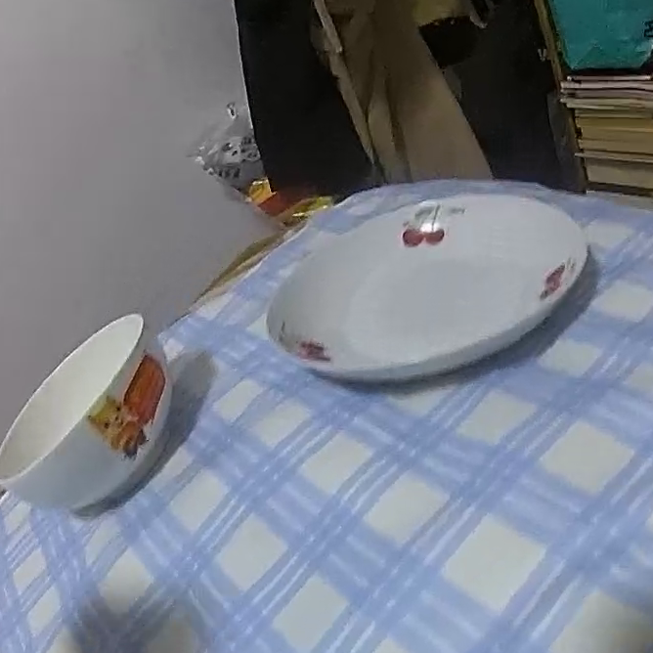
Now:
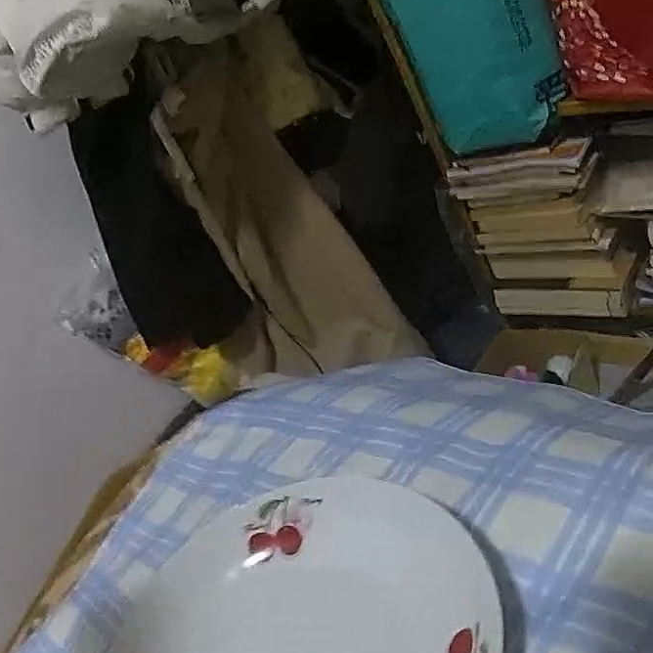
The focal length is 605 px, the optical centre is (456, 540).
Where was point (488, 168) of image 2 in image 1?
[596, 84]
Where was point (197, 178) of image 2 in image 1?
[344, 51]
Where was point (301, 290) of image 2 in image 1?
[416, 163]
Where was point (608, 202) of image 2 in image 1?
out of view
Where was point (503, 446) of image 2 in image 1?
[589, 205]
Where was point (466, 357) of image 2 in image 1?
hidden
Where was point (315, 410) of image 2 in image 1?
[450, 186]
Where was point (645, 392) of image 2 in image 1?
out of view
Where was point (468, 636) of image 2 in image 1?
[557, 271]
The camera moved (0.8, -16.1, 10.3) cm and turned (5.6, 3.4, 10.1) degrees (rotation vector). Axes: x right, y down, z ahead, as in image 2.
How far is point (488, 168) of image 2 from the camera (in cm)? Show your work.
Same point in image 1: (596, 84)
Lens distortion: too large to triangulate
Depth ≈ 68.1 cm
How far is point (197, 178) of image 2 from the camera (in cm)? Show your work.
Same point in image 1: (344, 51)
Lens distortion: too large to triangulate
Depth ≈ 68.6 cm
